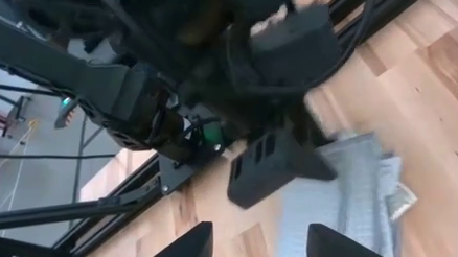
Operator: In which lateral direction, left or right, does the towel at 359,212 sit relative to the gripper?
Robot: right
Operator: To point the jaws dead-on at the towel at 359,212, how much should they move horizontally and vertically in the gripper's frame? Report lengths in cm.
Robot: 10.2 to the right, 8.1 down
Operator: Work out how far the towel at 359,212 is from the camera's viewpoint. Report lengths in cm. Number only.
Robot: 30.7
